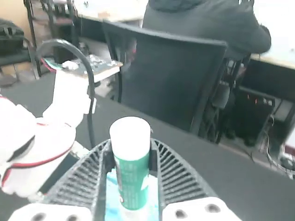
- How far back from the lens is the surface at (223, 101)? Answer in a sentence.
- Relative to the camera, the surface at (223, 101) sits at a depth of 94.5 centimeters.
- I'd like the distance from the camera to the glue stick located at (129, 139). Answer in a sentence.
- Looking through the camera, the glue stick located at (129, 139) is about 10.7 centimeters away.
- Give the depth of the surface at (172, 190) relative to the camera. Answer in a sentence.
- From the lens, the surface at (172, 190) is about 8.3 centimeters away.
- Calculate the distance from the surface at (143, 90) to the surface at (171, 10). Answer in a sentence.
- The vector from the surface at (143, 90) to the surface at (171, 10) has a length of 31.0 centimeters.
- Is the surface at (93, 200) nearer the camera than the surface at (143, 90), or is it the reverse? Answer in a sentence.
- Comparing the surface at (93, 200) and the surface at (143, 90), the smaller distance from the camera belongs to the surface at (93, 200).
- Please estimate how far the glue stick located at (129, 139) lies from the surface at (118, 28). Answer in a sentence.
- The distance of the glue stick located at (129, 139) from the surface at (118, 28) is about 69.1 centimeters.
